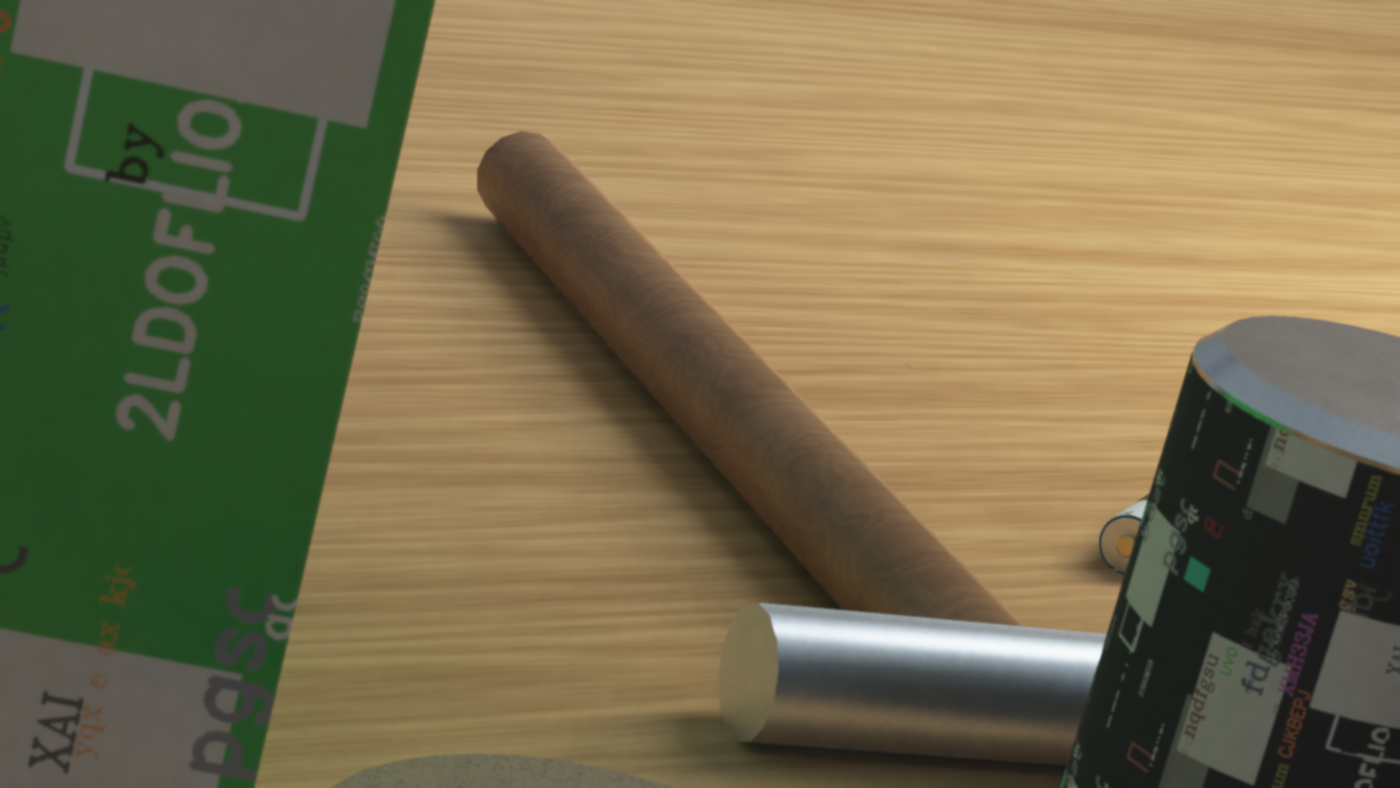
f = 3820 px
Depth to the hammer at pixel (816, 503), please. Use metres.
0.810

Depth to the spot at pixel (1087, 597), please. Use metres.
0.855

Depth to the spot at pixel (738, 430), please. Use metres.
0.848

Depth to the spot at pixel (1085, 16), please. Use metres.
1.490

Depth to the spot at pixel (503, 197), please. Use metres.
0.995

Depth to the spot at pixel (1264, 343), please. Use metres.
0.668

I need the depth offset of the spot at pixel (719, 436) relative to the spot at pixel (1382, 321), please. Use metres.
-0.299

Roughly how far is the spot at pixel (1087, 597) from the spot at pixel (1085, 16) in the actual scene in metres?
0.667

